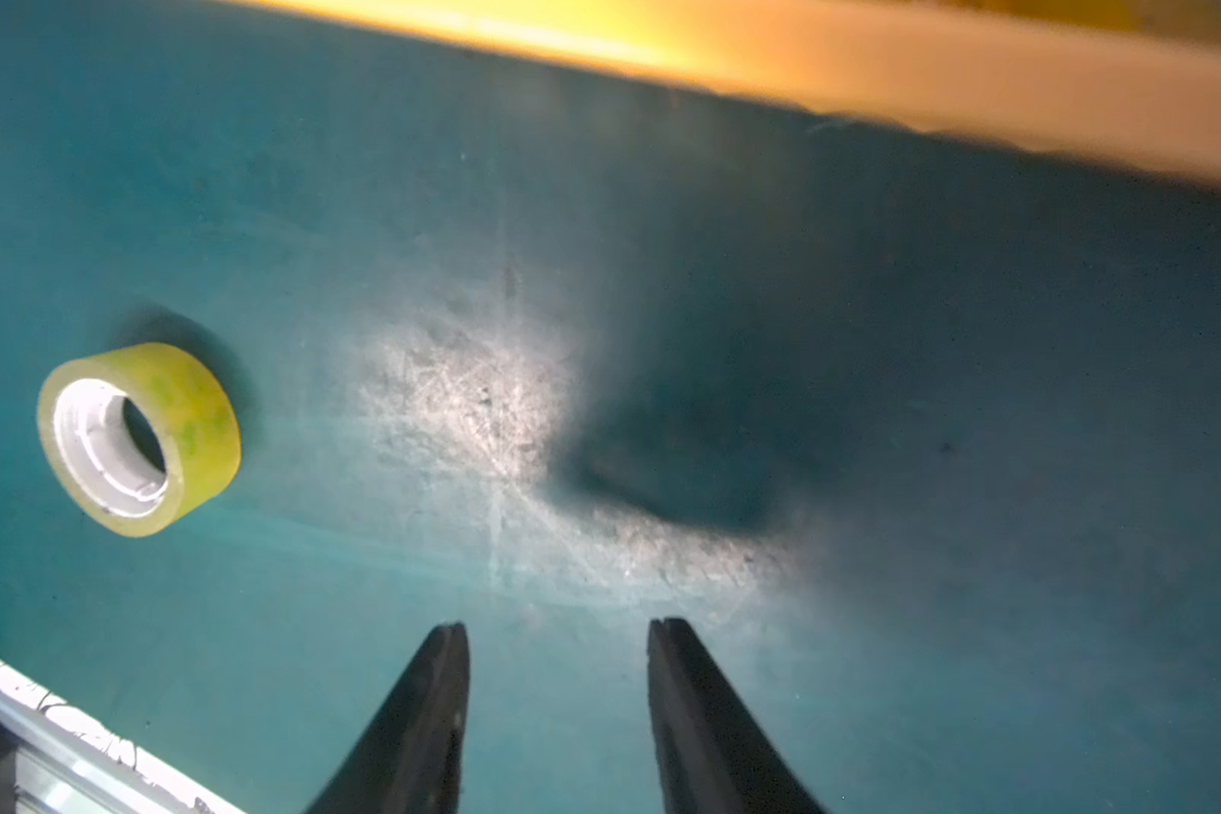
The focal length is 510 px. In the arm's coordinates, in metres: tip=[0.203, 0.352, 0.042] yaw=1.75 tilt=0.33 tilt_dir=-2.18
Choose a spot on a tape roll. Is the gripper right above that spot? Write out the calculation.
Tape roll: pixel (134, 496)
Going straight down, the gripper lands at: (577, 571)
Error right in the image: about -0.113 m
Error up in the image: about 0.013 m
Image right, in the arm's axes = (cos(yaw), sin(yaw)) = (cos(1.75), sin(1.75)) = (-0.178, 0.984)
Image up, in the arm's axes = (-sin(yaw), cos(yaw)) = (-0.984, -0.178)
Move = error right * image right + error up * image up = -0.113 * (-0.178, 0.984) + 0.013 * (-0.984, -0.178) = (0.007, -0.114) m
Goal = tip + move = (0.203, 0.352) + (0.007, -0.114) = (0.210, 0.238) m
Length of the move = sqrt(0.007^2 + (-0.114)^2) = 0.114 m
Lined up (within 0.02 m)? 0.114 >= 0.02, so no
